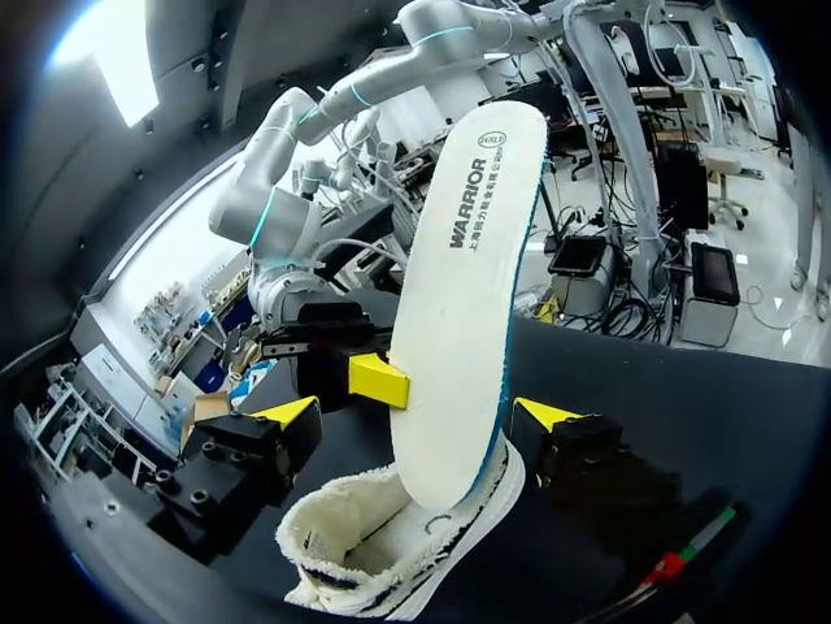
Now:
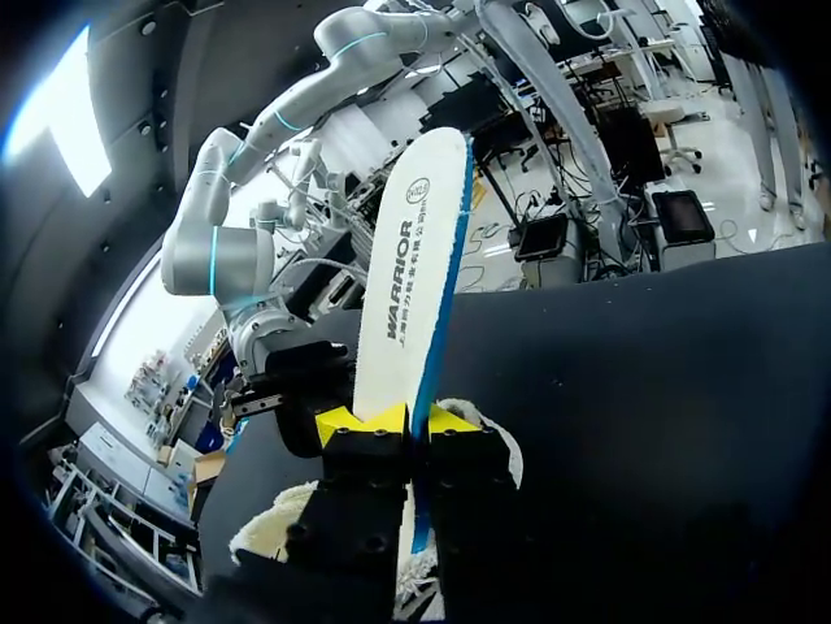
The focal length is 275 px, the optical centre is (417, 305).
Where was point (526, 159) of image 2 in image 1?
[577, 168]
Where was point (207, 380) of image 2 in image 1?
[219, 318]
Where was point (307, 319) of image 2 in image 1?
[334, 282]
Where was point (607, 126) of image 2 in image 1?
[664, 164]
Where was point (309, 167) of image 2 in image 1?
[364, 133]
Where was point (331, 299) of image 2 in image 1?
[359, 264]
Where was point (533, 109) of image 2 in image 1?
[596, 127]
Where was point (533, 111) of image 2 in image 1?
[596, 128]
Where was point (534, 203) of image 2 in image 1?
[577, 218]
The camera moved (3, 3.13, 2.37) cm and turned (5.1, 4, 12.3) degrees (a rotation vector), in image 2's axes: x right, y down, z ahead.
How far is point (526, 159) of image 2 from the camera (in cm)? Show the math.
In image 1: (577, 168)
Lens distortion: too large to triangulate
Estimated depth ≈ 250.6 cm
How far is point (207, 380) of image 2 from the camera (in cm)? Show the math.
In image 1: (219, 318)
Lens distortion: too large to triangulate
Estimated depth ≈ 315.8 cm
